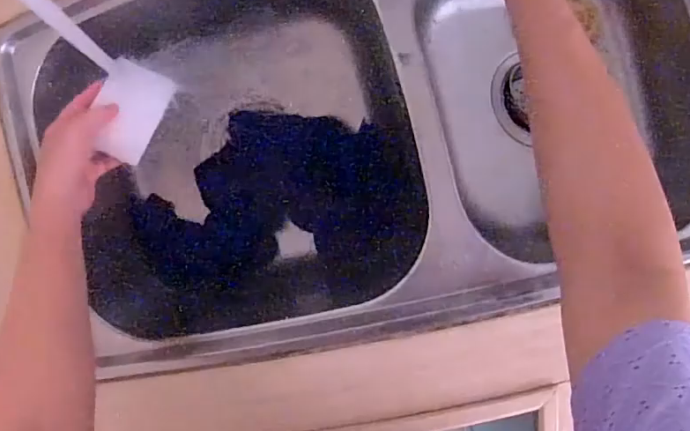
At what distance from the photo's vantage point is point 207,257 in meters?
0.616

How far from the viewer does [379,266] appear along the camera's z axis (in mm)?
615

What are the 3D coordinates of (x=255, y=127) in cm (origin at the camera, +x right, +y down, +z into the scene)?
(-9.9, -9.9, 59.8)

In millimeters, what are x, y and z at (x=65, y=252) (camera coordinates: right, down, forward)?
(-215, 27, 378)

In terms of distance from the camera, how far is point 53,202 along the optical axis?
0.384 meters

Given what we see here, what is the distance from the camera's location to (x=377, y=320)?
458 millimetres

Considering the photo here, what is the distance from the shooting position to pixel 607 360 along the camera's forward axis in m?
0.244

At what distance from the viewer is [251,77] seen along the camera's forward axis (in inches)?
23.43

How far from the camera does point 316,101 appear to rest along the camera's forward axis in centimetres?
59.8

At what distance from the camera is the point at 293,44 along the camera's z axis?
0.590m

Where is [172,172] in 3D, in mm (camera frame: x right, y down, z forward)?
(-199, -51, 606)

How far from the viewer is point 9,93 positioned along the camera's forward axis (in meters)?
0.441
